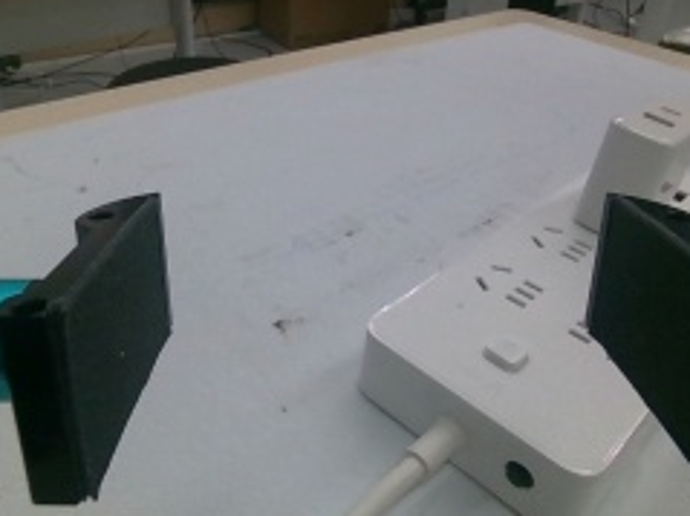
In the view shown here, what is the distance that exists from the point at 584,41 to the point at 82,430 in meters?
0.657

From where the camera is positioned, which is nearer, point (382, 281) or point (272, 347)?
point (272, 347)

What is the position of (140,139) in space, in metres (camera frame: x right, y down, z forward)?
(-0.131, -0.075, 0.391)

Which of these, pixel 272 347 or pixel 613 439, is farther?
pixel 272 347

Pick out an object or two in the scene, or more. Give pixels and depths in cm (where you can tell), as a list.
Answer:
- cord (391,494)
- strip (561,344): 21.7 cm

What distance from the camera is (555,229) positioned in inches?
10.88

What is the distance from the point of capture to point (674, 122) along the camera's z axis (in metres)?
0.254

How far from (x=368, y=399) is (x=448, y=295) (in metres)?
0.048

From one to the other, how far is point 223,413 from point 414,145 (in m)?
0.240

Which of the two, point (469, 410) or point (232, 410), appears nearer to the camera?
point (469, 410)

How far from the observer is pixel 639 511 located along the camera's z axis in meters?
0.202

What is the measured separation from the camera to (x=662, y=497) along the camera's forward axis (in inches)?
8.13

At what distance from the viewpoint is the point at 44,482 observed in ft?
0.245

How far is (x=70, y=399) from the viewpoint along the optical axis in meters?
0.072

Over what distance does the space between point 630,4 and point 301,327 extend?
10.450 ft

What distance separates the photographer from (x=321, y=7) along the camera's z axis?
2.656m

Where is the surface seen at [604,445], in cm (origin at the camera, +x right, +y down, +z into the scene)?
(7.4, 5.4, 18.4)

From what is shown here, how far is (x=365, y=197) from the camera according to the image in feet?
1.139
